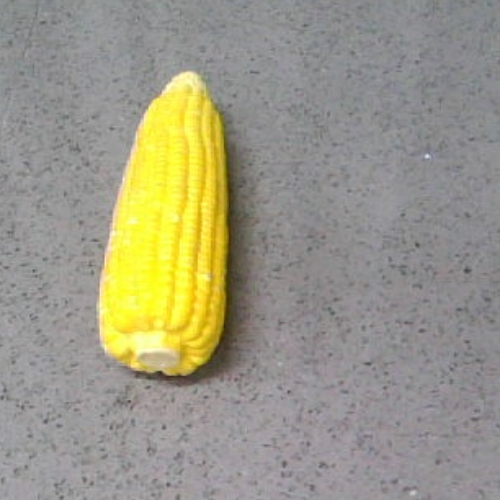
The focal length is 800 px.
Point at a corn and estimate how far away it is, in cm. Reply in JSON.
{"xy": [164, 280], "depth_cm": 31.5}
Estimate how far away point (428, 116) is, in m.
0.443
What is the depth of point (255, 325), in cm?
35.6
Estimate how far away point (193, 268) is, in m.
0.322
